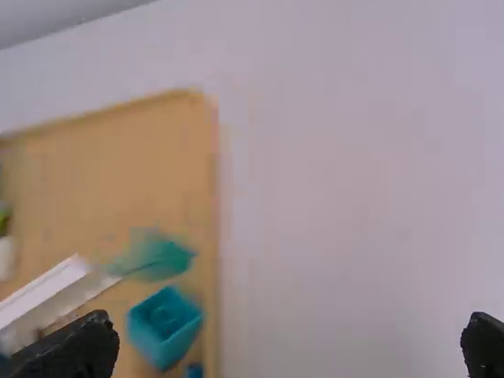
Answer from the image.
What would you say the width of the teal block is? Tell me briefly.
About 41 millimeters, judging by the image.
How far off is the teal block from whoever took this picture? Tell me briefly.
Estimated at 204 millimeters.
